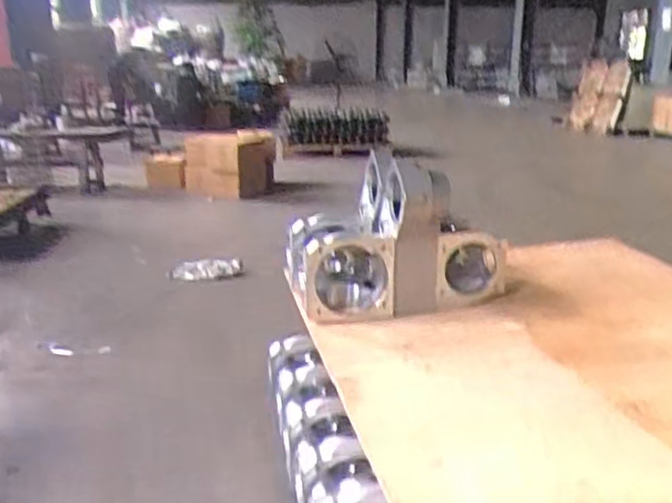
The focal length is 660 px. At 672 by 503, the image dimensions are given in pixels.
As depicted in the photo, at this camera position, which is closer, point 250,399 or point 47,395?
point 250,399

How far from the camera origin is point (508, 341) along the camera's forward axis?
128.6cm

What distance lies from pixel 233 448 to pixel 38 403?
68.9 centimetres

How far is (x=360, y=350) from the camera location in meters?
1.32

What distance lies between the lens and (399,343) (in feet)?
4.30

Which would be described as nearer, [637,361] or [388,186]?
[637,361]

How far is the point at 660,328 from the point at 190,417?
1.34 m

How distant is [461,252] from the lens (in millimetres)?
1605

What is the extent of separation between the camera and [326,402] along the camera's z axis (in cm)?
143.1

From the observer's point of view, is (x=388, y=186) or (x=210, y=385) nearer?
(x=388, y=186)

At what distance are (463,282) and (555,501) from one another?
849 millimetres

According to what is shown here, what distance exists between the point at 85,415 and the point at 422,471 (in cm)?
149.5

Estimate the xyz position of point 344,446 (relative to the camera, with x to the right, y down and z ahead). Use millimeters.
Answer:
(16, 378, 1275)

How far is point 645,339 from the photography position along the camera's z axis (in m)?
1.31

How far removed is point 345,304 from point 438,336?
283 millimetres

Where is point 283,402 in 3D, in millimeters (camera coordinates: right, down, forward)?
(-126, 364, 1586)

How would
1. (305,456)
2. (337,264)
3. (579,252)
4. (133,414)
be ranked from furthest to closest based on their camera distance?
(133,414), (579,252), (337,264), (305,456)

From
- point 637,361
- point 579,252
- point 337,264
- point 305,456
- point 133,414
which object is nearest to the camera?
point 637,361

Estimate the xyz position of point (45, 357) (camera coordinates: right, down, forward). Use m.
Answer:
(-1.014, 0.371, 2.297)

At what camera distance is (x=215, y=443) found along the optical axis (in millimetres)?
1922

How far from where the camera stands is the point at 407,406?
1.04 meters

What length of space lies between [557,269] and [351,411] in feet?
3.06

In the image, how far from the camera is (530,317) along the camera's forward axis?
1464mm
